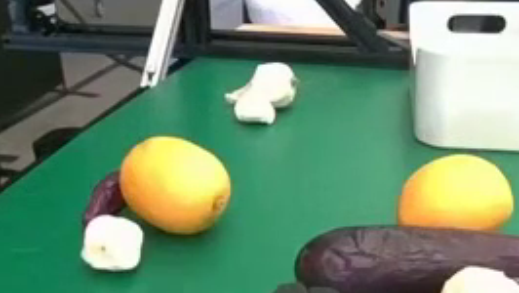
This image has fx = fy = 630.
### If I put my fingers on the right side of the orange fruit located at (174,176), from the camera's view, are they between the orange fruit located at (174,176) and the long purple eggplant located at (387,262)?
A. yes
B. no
A

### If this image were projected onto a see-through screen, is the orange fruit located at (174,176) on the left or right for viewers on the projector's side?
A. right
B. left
B

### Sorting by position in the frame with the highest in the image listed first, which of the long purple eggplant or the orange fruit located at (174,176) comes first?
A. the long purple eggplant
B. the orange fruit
B

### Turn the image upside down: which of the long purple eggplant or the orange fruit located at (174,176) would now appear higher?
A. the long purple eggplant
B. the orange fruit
A

